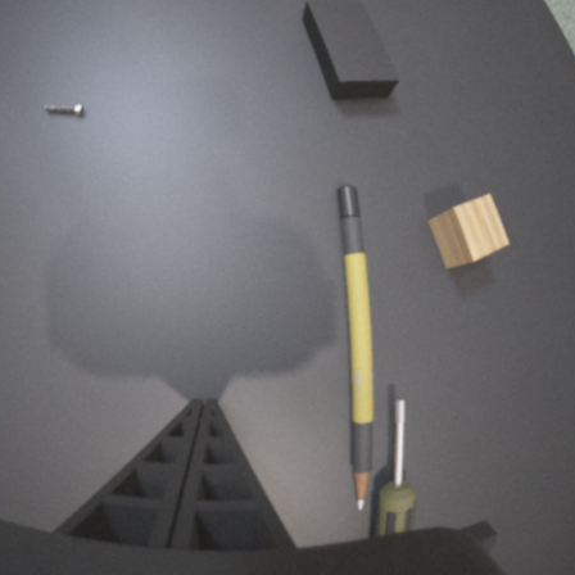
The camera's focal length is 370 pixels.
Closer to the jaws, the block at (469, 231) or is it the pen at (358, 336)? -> The pen is the closer one.
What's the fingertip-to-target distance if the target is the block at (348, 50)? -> Something like 18.0 cm.
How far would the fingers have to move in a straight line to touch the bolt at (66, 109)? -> Distance is 15.9 cm.
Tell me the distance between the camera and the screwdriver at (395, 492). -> Estimated at 12.9 cm.
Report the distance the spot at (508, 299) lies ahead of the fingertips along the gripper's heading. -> Something like 1.5 cm.
